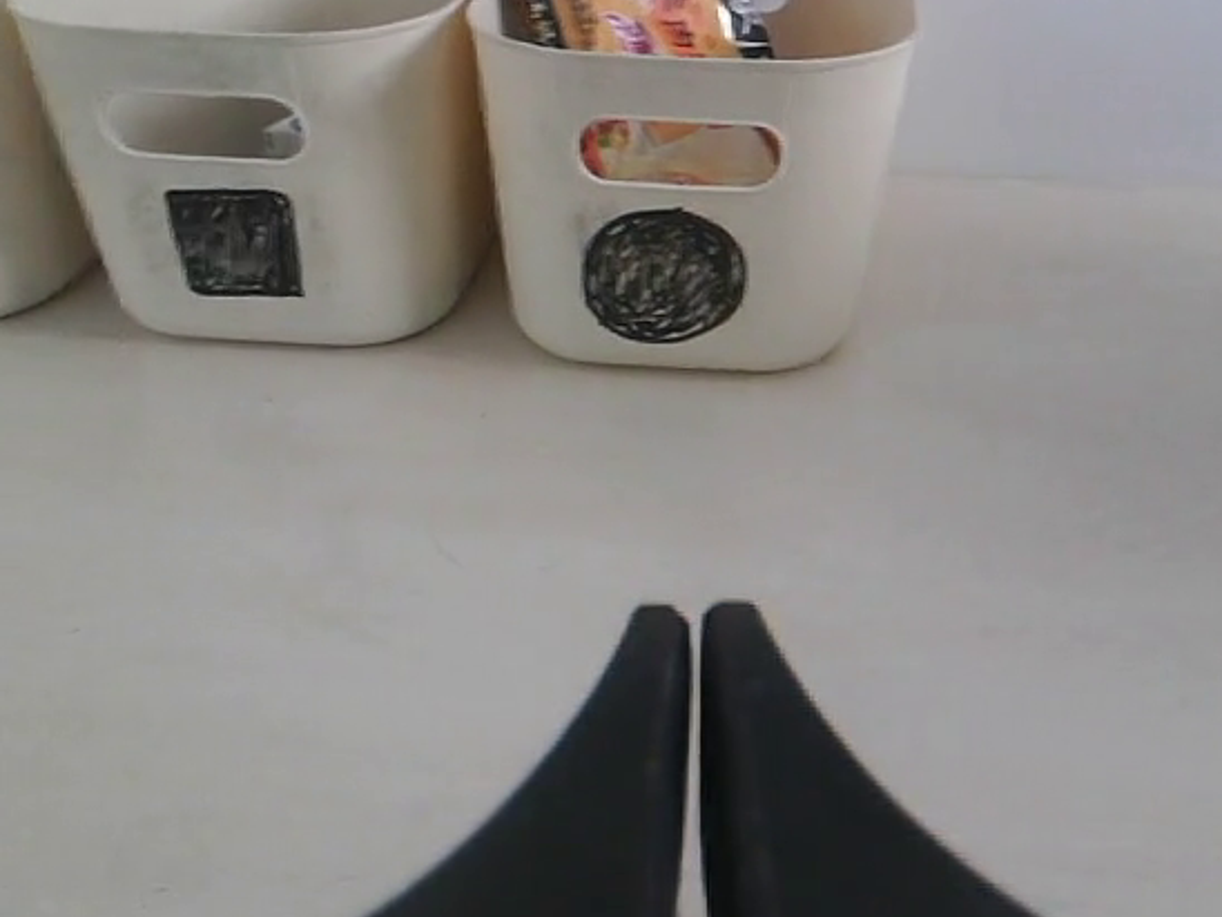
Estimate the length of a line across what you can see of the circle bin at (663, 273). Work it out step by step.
True span ~ 16.0 cm
Edges: (489, 132), (888, 146)
Span in the image = sqrt((888 - 489)**2 + (146 - 132)**2) = 399 px
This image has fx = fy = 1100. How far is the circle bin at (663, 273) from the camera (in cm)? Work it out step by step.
Depth = focal length * true span / span in the image = 1100 * 16.0 / 399 = 44.1 cm
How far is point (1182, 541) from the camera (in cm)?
40.5
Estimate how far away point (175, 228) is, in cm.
46.4
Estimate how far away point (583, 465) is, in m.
0.44
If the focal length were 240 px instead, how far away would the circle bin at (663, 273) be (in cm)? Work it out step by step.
Depth = focal length * true span / span in the image = 240 * 16.0 / 399 = 9.6 cm
